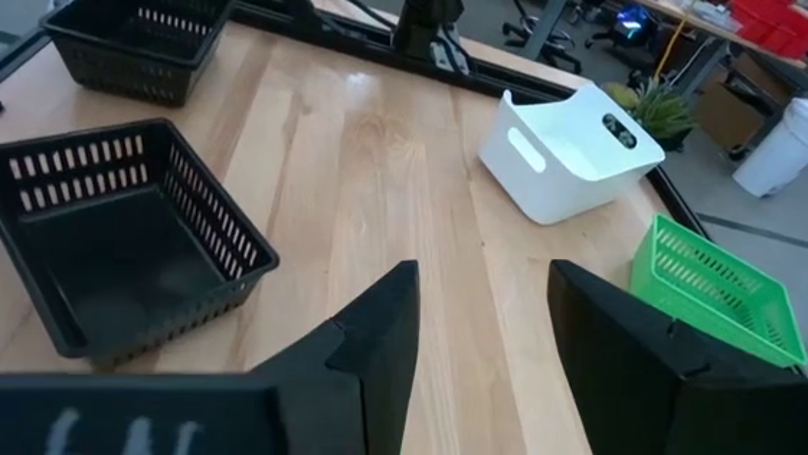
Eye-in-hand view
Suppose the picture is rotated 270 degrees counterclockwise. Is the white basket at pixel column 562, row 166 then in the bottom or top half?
Bottom
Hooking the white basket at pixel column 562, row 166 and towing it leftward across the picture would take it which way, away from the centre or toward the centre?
Toward the centre
